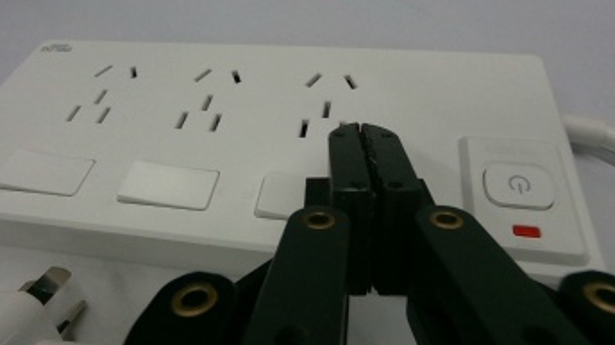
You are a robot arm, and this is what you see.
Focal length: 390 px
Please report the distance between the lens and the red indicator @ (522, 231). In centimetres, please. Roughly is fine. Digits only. 10
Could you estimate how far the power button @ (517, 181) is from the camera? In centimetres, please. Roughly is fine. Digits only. 11
